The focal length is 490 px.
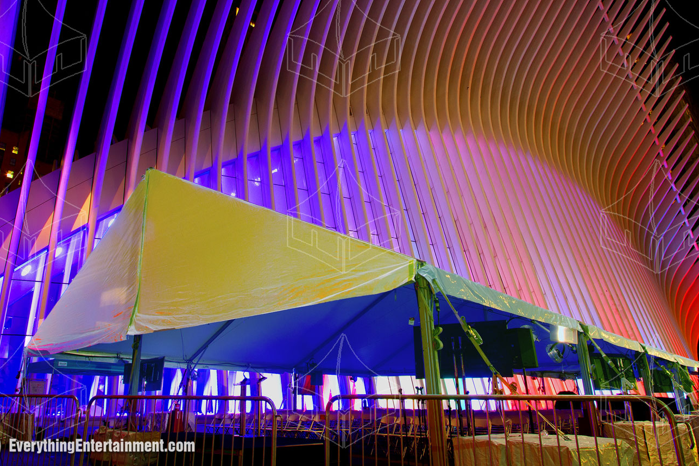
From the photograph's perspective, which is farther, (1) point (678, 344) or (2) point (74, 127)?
(1) point (678, 344)

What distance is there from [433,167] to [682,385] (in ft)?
36.0

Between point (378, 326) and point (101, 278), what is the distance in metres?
4.48

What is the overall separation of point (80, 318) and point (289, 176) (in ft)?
34.5

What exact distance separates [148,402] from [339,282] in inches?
141

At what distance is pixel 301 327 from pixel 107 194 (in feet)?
27.8

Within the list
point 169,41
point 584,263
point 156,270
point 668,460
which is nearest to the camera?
point 156,270

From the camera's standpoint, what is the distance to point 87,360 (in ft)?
26.3

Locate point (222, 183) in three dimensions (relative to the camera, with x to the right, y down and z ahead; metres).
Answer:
(-4.11, -1.61, 15.78)

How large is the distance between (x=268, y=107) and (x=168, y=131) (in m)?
3.61

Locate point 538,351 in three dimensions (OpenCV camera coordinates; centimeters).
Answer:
(431, 270, 1137)

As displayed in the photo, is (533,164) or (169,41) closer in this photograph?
(169,41)

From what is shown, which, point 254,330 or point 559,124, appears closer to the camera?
point 254,330

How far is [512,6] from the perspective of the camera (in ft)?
64.6

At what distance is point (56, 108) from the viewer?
6220 cm

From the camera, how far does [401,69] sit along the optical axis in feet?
64.6

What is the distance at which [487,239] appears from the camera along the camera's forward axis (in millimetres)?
19582

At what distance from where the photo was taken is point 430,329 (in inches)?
203

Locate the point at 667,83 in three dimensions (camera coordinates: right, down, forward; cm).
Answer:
(1755, -828, 2722)

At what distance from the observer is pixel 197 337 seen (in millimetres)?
8150

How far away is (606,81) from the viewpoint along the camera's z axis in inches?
1006

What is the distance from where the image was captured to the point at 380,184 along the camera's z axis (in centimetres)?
1793

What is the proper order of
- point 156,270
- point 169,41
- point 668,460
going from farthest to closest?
point 169,41 → point 668,460 → point 156,270
